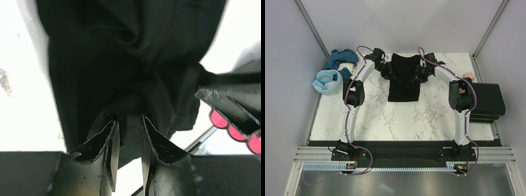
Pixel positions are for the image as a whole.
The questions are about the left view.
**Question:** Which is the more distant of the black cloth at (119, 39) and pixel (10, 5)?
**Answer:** black cloth at (119, 39)

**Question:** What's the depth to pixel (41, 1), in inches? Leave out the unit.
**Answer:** 4.1

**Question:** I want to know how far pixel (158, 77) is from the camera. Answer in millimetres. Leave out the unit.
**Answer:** 202

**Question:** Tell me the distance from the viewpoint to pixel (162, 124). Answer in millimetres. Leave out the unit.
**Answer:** 197

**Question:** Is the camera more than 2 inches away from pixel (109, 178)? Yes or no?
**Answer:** Yes

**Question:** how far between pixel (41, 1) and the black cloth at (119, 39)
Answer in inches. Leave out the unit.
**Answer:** 2.2

